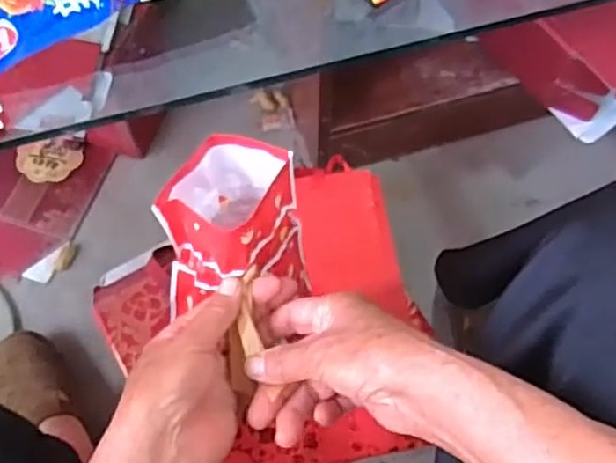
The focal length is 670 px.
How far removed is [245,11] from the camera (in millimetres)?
467

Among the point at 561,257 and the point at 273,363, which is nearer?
the point at 561,257

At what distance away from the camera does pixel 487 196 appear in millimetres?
912

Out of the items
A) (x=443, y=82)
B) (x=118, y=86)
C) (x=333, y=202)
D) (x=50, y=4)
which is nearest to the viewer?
(x=50, y=4)

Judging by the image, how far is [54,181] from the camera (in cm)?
90.5

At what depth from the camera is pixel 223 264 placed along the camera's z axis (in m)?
0.43

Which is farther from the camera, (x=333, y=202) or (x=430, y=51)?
(x=430, y=51)

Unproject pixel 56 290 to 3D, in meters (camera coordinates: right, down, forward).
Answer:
(-0.314, 0.074, 0.859)

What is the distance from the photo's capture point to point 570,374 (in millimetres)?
347

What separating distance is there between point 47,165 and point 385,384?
0.69 m

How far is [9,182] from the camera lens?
0.91m

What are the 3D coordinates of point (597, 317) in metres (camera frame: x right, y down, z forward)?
(0.149, 0.044, 0.340)

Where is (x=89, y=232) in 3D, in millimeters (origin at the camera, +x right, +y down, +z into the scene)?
(-282, 1, 880)

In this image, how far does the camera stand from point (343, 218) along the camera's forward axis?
64.3cm

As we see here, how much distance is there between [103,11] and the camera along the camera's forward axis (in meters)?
0.40

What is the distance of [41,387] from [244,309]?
0.42 metres

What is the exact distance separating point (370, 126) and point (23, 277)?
47.3 centimetres

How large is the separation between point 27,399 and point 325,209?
1.275 feet

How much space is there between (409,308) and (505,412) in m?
0.31

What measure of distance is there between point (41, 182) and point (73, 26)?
54.8cm

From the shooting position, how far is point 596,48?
71.8 cm

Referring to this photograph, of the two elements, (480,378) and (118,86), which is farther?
(118,86)

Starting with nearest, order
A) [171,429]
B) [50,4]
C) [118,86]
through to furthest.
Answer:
[171,429], [50,4], [118,86]
